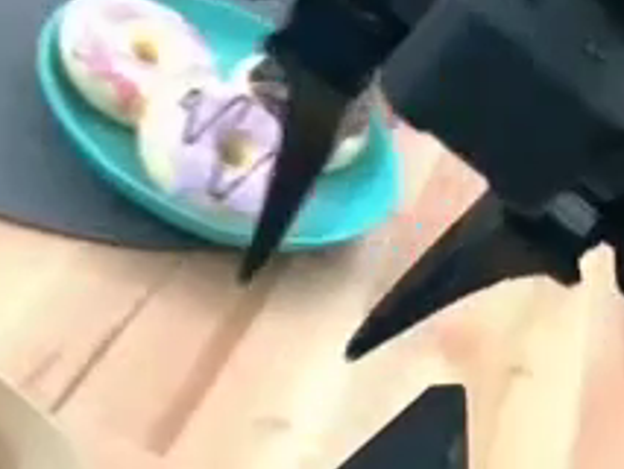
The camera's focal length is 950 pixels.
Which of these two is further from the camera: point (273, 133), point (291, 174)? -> Point (273, 133).
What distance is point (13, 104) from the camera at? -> About 49.6 cm.
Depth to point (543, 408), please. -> About 51.7 cm.
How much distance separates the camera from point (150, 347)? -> About 43.1 cm.
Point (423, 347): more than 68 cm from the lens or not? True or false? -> False.
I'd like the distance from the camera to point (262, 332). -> About 46.4 cm.
